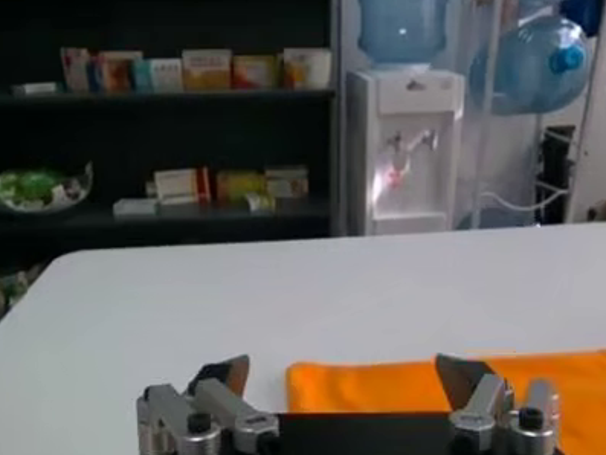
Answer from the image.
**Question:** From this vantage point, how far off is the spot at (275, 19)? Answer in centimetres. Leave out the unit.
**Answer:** 169.5

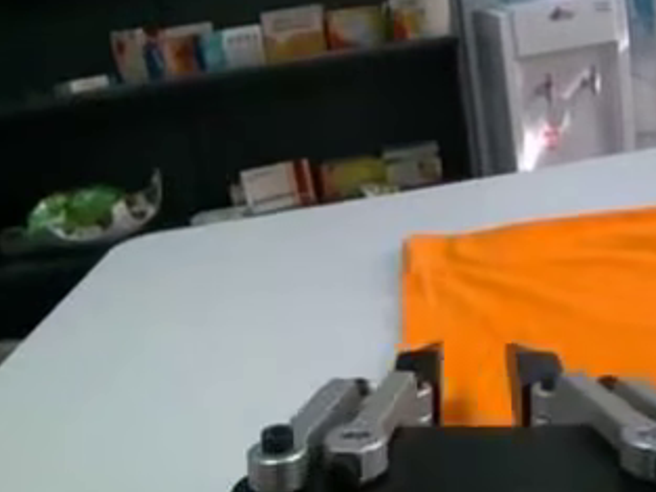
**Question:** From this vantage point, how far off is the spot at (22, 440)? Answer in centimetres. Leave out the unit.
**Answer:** 37.8

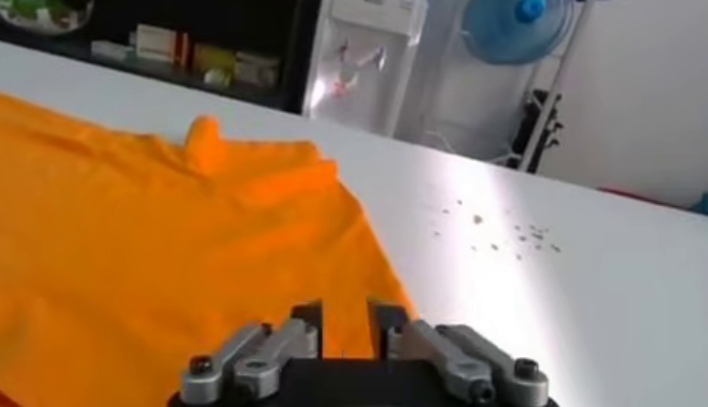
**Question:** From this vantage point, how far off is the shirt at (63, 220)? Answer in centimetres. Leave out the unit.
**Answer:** 31.4

